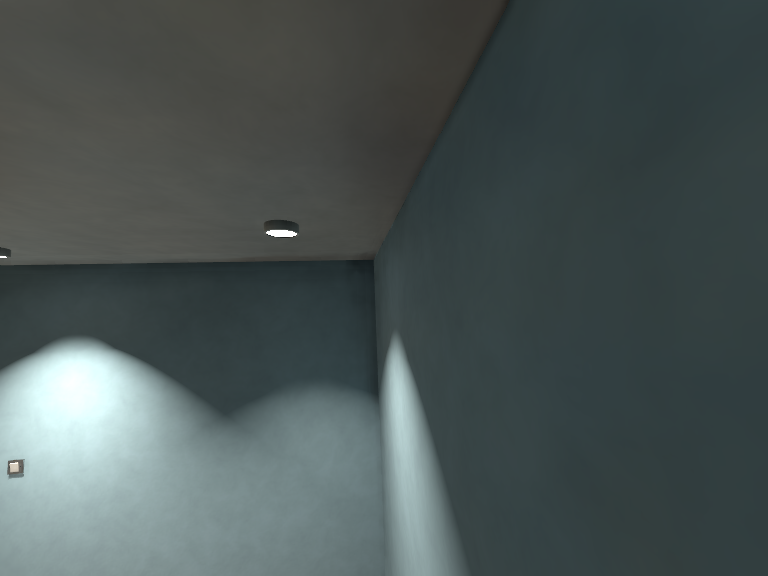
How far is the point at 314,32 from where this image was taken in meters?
0.40

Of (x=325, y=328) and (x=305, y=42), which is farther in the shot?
(x=325, y=328)

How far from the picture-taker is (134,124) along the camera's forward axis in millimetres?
568

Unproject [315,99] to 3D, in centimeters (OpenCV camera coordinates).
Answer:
(-12.8, -35.1, 52.0)

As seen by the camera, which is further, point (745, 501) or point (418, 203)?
point (418, 203)

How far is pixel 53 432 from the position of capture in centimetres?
183.6

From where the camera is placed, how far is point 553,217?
0.981 ft

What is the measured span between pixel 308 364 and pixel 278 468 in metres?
0.75

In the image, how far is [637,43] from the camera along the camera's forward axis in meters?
0.21

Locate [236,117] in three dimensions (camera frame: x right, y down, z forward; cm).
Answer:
(-29.5, -34.1, 56.0)

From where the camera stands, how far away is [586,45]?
9.97 inches

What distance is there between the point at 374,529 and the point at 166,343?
6.600 feet

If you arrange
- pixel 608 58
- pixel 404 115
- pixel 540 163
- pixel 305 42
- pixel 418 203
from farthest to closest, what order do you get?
pixel 418 203 → pixel 404 115 → pixel 305 42 → pixel 540 163 → pixel 608 58

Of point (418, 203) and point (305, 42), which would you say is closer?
point (305, 42)

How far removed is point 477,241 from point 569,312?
219mm

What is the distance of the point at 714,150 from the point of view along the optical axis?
168 millimetres

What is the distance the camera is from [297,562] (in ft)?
6.45

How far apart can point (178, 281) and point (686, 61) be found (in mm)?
2481

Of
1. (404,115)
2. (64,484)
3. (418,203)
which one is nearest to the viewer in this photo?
(404,115)

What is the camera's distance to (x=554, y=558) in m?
0.31

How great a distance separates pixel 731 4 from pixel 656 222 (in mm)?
122

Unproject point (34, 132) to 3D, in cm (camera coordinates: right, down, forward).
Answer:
(-72.6, -32.3, 58.0)

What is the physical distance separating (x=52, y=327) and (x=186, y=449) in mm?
1217
